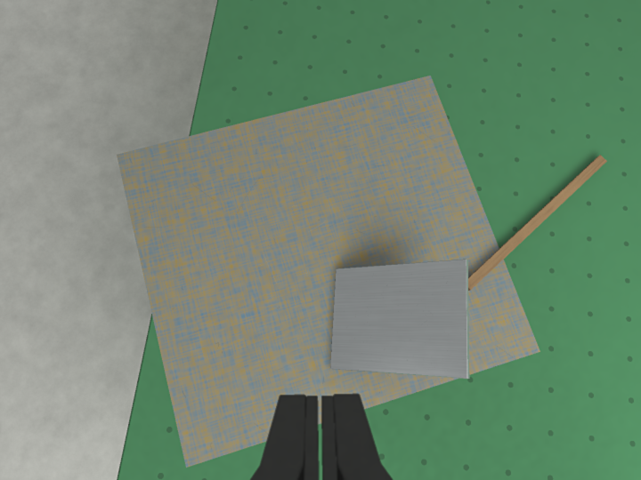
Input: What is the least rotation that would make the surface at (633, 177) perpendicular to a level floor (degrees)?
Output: Approximately 90°
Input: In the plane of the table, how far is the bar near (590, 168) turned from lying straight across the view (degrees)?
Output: Approximately 41°
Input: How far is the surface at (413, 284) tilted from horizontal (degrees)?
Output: Approximately 39°
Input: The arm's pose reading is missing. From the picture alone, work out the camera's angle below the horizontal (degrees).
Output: Approximately 76°
